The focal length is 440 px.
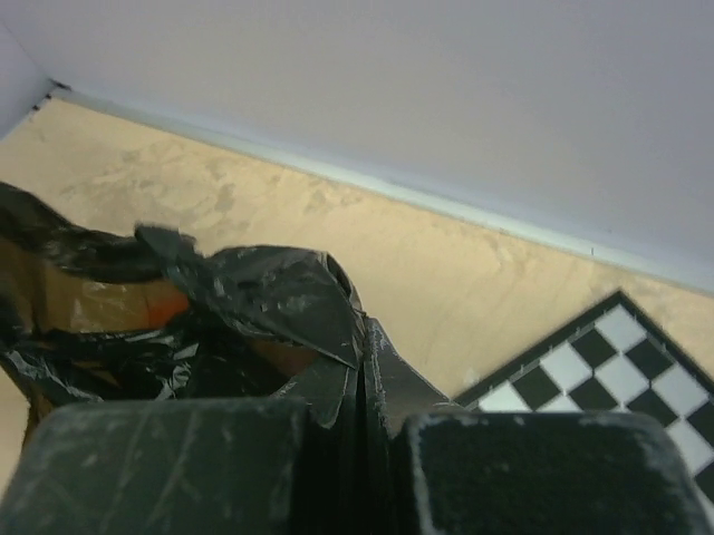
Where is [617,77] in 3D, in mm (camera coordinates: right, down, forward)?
(206, -161, 355)

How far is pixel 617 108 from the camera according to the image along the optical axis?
0.376m

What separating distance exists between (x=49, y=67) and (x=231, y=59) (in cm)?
41.7

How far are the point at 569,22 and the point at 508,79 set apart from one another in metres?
0.069

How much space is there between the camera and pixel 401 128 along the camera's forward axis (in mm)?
502

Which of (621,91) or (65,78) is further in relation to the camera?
(65,78)

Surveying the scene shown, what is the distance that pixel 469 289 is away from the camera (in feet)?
1.601

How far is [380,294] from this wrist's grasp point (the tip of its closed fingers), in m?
0.345

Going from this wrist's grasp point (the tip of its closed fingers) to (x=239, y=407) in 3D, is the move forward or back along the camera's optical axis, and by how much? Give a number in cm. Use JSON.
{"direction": "back", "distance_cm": 11.6}

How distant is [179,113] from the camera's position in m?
0.657

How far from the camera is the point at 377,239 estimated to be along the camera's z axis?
0.530 metres

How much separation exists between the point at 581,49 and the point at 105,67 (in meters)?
0.651

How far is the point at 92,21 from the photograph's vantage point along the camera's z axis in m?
0.575

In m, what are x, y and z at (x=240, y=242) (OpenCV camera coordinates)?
(-0.156, -0.040, 0.545)

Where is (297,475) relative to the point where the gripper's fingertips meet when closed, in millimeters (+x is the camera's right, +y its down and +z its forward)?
(-4, -1, -114)

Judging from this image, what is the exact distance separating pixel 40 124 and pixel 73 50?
0.428 ft

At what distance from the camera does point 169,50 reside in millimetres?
557

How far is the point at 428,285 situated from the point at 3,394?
1.574ft

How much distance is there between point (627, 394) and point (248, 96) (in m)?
0.547

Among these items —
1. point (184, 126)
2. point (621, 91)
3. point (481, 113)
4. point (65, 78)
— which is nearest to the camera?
point (621, 91)

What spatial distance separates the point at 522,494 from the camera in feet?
0.097

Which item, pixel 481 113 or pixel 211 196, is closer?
pixel 481 113

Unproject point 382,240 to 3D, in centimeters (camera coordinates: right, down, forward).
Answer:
(1.9, -4.1, 52.9)

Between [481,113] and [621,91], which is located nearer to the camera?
[621,91]

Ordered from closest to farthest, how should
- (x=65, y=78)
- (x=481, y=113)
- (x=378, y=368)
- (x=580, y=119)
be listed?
(x=378, y=368) → (x=580, y=119) → (x=481, y=113) → (x=65, y=78)

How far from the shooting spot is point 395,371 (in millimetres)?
95

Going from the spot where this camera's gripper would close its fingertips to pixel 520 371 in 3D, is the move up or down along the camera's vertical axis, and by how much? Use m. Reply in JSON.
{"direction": "down", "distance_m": 0.075}
